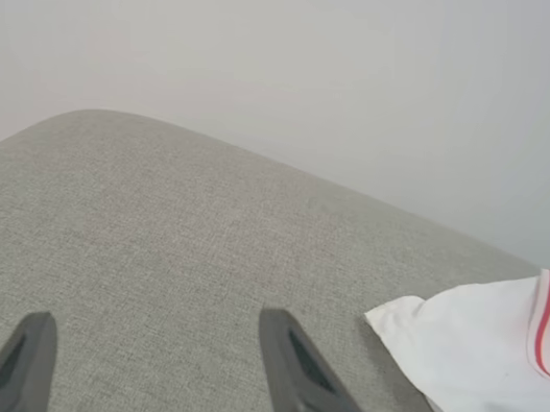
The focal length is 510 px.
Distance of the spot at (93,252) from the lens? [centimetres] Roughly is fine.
29 centimetres
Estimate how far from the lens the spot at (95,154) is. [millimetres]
400 millimetres
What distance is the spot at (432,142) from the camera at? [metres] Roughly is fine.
0.67 metres
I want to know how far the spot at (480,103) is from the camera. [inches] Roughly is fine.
25 inches
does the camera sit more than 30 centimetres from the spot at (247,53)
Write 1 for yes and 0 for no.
1
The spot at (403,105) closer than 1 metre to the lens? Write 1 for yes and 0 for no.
1
